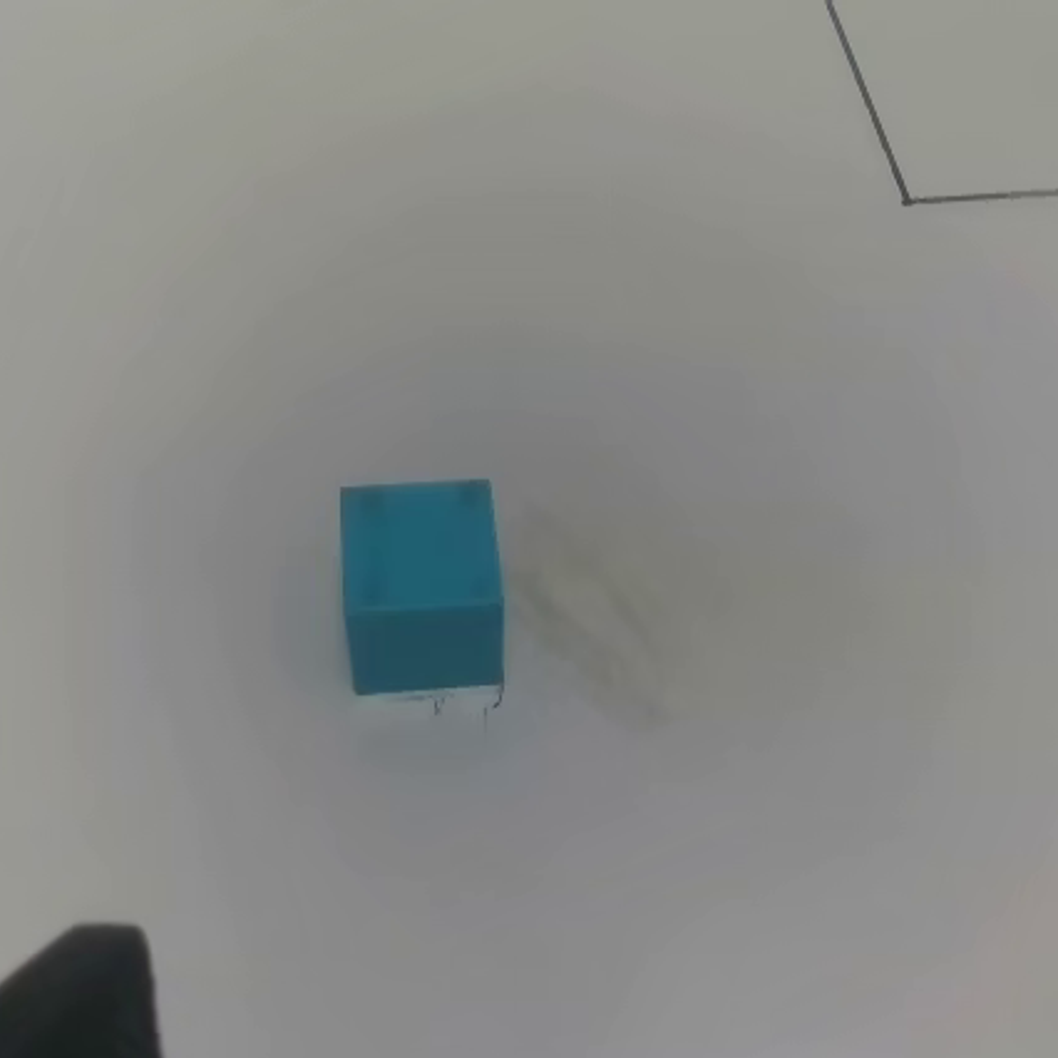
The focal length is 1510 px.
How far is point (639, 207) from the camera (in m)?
0.499
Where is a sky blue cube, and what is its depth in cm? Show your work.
Location: (420, 545)
Edges: (417, 485), (428, 688)
Span in the image = √((428 − 417)² + (688 − 485)²) = 203 px
Physical span ≈ 5.2 cm
Distance = focal length × physical span / span in the image = 1510 × 5.2 / 203 = 38.7 cm
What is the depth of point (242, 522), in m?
0.421
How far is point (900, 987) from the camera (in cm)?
35.4
